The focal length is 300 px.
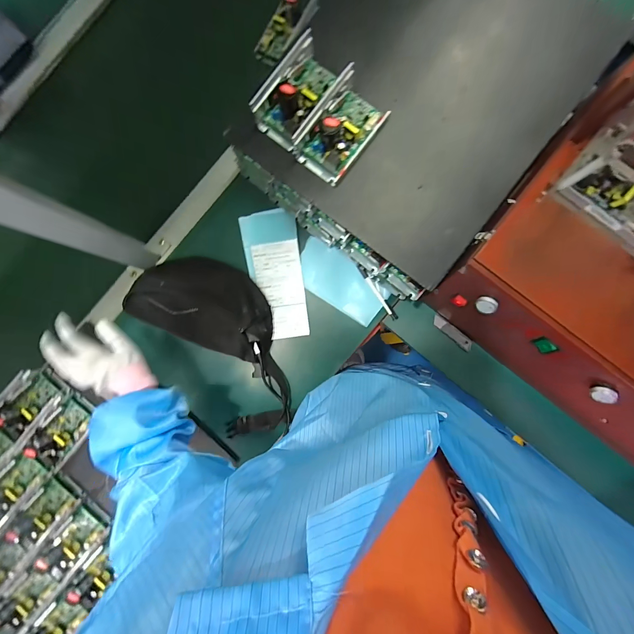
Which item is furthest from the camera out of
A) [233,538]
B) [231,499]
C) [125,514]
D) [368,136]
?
[368,136]

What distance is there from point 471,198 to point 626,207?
0.169 m

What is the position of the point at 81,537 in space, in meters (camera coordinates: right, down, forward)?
(-0.436, 0.408, 0.552)

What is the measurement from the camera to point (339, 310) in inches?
21.65

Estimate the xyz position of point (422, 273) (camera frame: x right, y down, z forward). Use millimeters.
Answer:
(152, -62, 427)

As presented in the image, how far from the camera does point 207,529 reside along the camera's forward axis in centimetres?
21.4

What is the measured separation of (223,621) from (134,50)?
0.694 m

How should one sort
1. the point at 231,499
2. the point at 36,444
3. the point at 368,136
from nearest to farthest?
the point at 231,499 → the point at 368,136 → the point at 36,444

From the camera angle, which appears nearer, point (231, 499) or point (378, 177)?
point (231, 499)

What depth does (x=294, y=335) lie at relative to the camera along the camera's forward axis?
0.563 metres

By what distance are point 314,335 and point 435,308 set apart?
227mm

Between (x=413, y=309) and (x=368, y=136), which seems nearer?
(x=368, y=136)

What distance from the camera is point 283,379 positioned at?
55.7 cm

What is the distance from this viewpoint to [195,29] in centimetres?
52.1

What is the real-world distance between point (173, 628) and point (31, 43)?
3.264ft

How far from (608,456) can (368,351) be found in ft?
2.672

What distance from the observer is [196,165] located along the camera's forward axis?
1.920ft

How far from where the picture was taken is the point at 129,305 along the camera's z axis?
558 millimetres

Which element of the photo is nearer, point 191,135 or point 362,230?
point 362,230

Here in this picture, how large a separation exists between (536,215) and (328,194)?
27.9cm

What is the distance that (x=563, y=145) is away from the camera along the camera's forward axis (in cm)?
40.2

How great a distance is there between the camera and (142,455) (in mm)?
374

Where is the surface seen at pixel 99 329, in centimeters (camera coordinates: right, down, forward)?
(-31.7, 1.8, 43.5)
